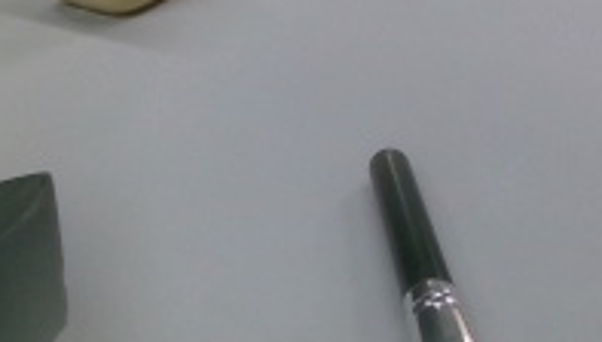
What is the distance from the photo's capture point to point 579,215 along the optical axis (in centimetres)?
24.3

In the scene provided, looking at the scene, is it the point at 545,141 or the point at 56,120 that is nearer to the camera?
the point at 545,141

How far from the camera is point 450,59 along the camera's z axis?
1.148 feet

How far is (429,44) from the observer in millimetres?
368

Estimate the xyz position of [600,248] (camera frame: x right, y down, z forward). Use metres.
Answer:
(0.105, 0.027, 0.229)

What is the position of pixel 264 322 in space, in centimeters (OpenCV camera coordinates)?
(-1.1, 4.8, 21.5)

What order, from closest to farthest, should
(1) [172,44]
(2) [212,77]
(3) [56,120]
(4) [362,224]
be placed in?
1. (4) [362,224]
2. (3) [56,120]
3. (2) [212,77]
4. (1) [172,44]

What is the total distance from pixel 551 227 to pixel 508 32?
0.551 feet

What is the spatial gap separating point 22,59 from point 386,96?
0.22 metres

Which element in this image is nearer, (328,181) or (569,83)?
(328,181)

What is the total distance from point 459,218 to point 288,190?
0.225 ft

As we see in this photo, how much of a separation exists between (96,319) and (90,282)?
18mm

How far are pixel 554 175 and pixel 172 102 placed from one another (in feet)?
0.61

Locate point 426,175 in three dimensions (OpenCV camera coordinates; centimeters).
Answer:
(5.1, 0.2, 27.0)

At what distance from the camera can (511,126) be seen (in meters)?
0.29

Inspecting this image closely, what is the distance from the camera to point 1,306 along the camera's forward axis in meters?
0.07

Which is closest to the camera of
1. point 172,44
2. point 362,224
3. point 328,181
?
point 362,224

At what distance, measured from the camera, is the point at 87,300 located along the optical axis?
0.23 metres

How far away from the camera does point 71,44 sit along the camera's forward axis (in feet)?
1.32

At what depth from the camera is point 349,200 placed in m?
0.26

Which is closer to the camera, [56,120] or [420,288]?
[420,288]

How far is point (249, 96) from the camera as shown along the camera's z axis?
334 millimetres
